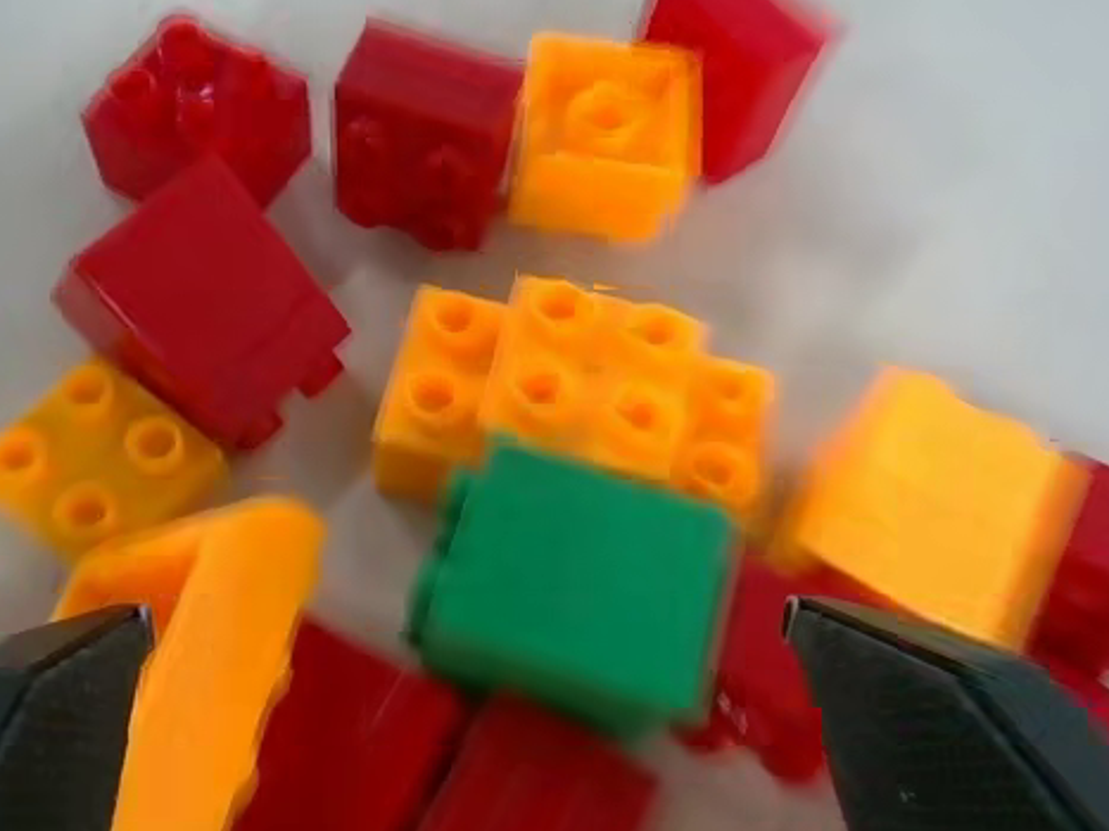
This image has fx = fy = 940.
Operator: Suppose each object is pasted where the other one was. Is the orange-yellow brick at <100, 461> now to the left or right of the green block at <571, 590>?
Robot: right
Operator: From the viewpoint of someone standing in front of the camera but facing toward the lens, on which side, right or left, does the orange-yellow brick at <100, 461> sit relative to the green block at <571, 590>?
Robot: right
